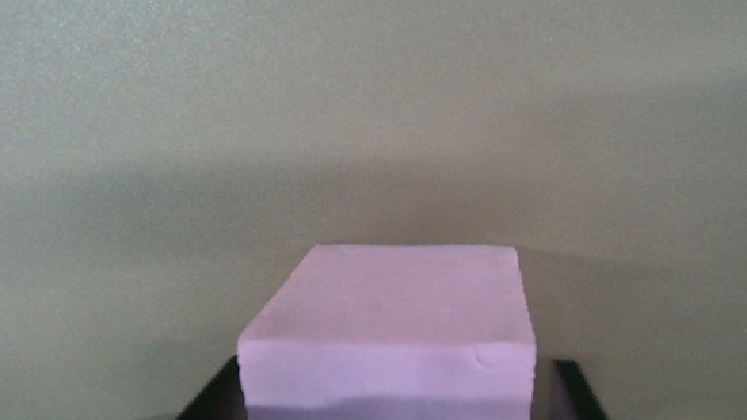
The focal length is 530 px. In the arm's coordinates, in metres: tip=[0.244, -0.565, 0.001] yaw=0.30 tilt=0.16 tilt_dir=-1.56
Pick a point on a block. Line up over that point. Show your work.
Block: pixel (387, 332)
Spot straight below the gripper: (405, 388)
Offset right in the picture ≈ 0.003 m
Offset up in the picture ≈ 0.043 m
Picture right, in the arm's axes = (cos(yaw), sin(yaw)) = (cos(0.30), sin(0.30)) = (0.955, 0.296)
Picture up, in the arm's axes = (-sin(yaw), cos(yaw)) = (-0.296, 0.955)
Move = offset right × picture right + offset up × picture up = 0.003 × (0.955, 0.296) + 0.043 × (-0.296, 0.955) = (-0.010, 0.042) m
Target = tip + move = (0.244, -0.565) + (-0.010, 0.042) = (0.234, -0.523) m
Length of the move = √((-0.010)² + 0.042²) = 0.043 m
Lined up before the move (within 0.02 m)? 0.043 ≥ 0.02, so no
